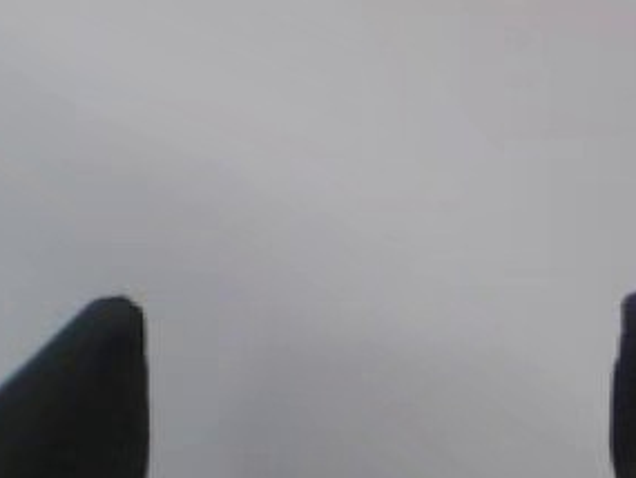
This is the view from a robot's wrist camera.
Query: What is the distance between the camera and the spot at pixel x=199, y=362 (cm)? No need to be exact.
Result: 30 cm
Query: How far does the spot at pixel x=132, y=85 sit from the spot at pixel x=451, y=153 (cm)? No need to be exact.
Result: 9 cm
Query: what is distance between the spot at pixel x=199, y=362 and the spot at pixel x=239, y=16
Use cm. No need to be exact.
Result: 9 cm
Query: The spot at pixel x=331, y=144 is how far from the camera (cm)? No need to be exact.
Result: 30 cm
Query: Could you estimate how far the spot at pixel x=599, y=360 is from the camera (cm)? No need to be exact.
Result: 32 cm
Query: Give the 3D distance separating the spot at pixel x=599, y=360 and the spot at pixel x=331, y=144. Use cm. No need to be exact.
Result: 10 cm
Query: Please report the distance between the lens and the spot at pixel x=239, y=16. Use cm. No need to be exact.
Result: 29 cm
Query: Estimate depth: the spot at pixel x=132, y=85. Use cm. No need to be exact.
Result: 29 cm
